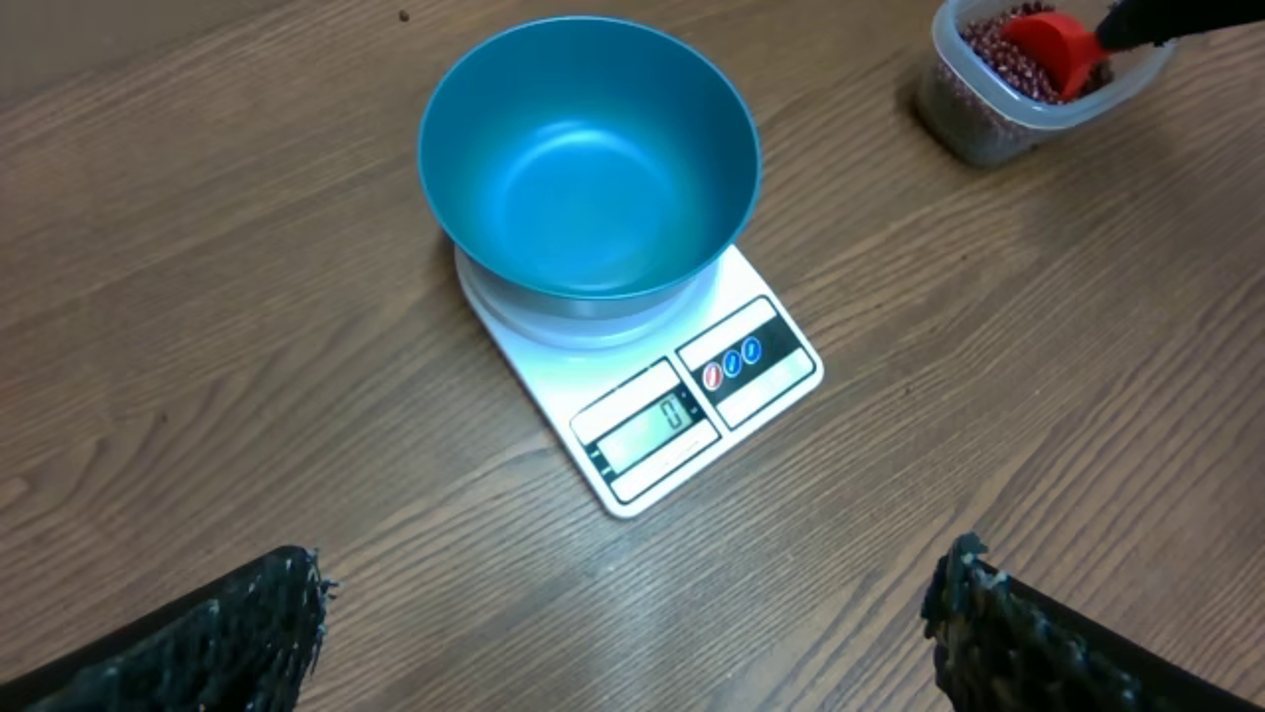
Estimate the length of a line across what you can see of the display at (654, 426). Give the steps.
Physical span ≈ 5.0 cm
Opposite edges: (607, 458), (682, 408)
Span in pixels = sqrt((682 - 607)^2 + (458 - 408)^2) = 90 px
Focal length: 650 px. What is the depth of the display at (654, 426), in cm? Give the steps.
Depth = focal length * physical span / span in pixels = 650 * 5.0 / 90 = 36.1 cm
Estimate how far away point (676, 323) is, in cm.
36.9
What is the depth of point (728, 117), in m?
0.34
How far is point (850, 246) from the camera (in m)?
0.43
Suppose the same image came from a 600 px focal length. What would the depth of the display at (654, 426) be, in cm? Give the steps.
Depth = focal length * physical span / span in pixels = 600 * 5.0 / 90 = 33.3 cm
